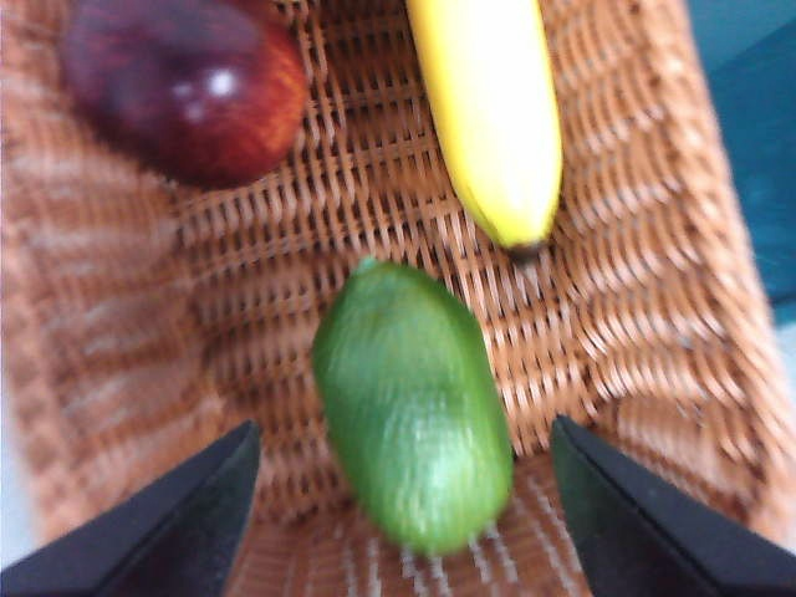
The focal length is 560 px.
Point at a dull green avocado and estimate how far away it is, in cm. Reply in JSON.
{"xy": [418, 434], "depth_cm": 15.0}
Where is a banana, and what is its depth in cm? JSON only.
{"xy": [481, 50], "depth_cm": 17.1}
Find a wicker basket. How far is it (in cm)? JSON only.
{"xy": [164, 305], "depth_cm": 18.8}
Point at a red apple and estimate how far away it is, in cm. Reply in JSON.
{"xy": [189, 83], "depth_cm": 14.8}
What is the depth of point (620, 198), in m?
0.178
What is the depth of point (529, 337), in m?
0.208
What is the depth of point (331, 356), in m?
0.162
